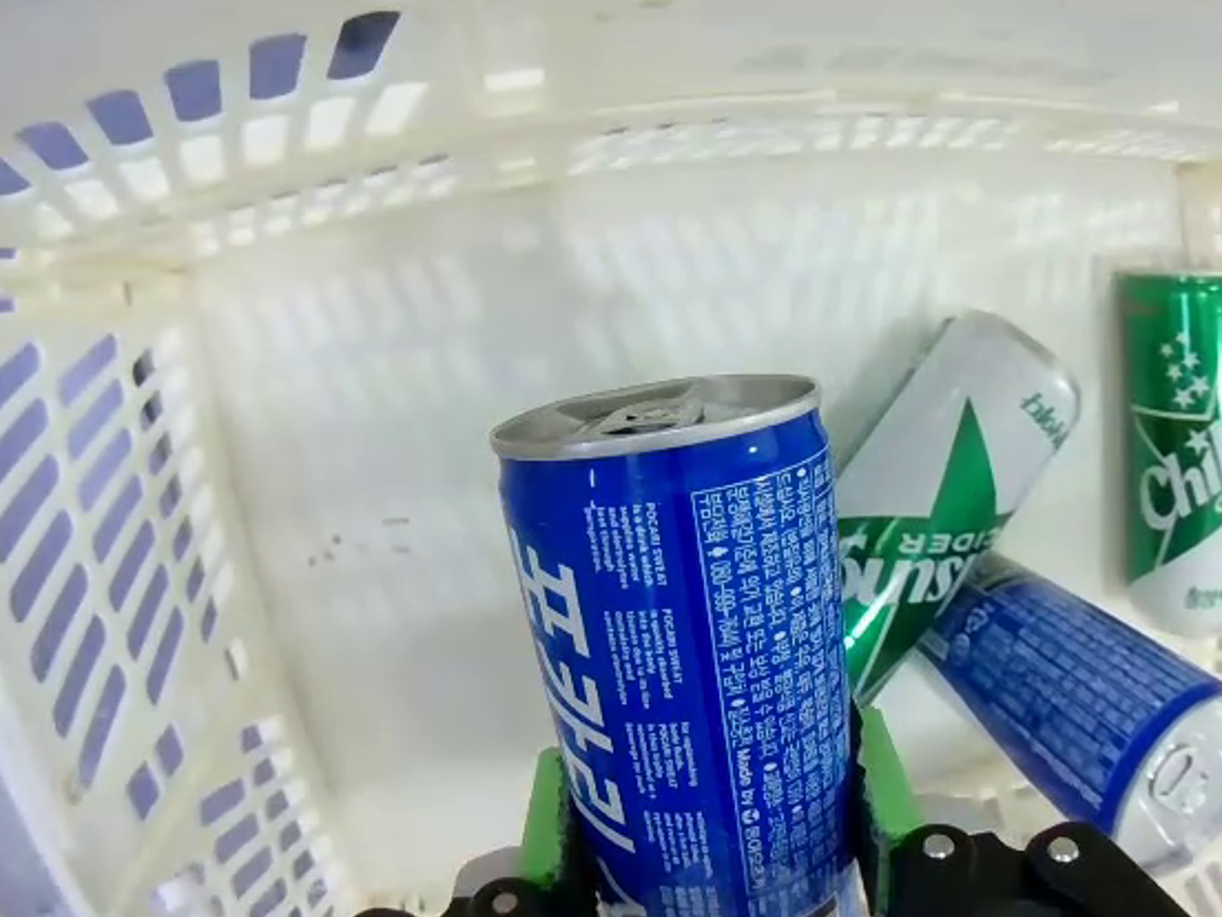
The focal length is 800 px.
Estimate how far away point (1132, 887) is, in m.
0.086
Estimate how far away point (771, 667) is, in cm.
10.9
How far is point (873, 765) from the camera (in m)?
0.127
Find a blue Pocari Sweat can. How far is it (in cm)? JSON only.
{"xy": [669, 508], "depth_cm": 10.1}
